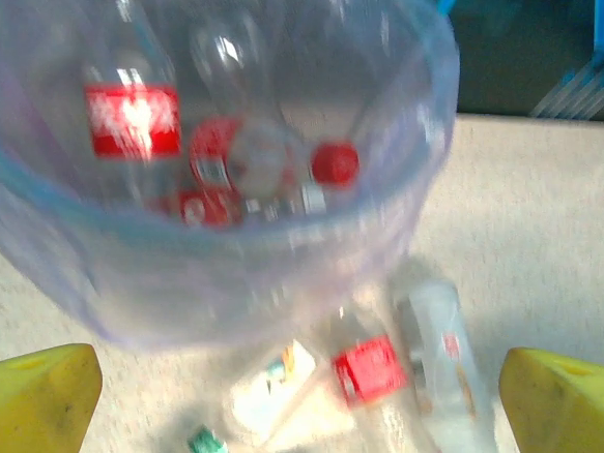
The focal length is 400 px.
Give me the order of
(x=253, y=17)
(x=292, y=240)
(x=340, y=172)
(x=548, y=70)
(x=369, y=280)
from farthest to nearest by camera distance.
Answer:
(x=548, y=70), (x=253, y=17), (x=340, y=172), (x=369, y=280), (x=292, y=240)

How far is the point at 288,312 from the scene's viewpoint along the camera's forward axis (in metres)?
0.195

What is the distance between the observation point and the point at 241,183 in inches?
11.61

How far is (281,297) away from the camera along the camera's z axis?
18.6 centimetres

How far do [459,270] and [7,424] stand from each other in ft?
1.676

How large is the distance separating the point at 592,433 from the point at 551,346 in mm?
502

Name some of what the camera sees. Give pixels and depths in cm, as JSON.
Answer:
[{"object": "bin", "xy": [397, 211], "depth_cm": 18.5}]

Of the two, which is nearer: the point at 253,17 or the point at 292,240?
the point at 292,240

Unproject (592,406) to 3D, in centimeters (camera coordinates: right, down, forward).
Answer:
(4.8, 3.0, 6.7)

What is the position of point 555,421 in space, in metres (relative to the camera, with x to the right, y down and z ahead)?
(0.047, 0.037, 0.076)

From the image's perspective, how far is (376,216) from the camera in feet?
0.577

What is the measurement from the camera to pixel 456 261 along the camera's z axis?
518 mm

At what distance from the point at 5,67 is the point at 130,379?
0.280m

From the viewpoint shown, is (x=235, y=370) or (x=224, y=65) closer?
(x=224, y=65)

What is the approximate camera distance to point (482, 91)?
0.623 m

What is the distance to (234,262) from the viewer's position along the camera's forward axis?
0.525 ft

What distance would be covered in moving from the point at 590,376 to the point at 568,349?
50.8 cm

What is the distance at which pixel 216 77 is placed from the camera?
334 millimetres
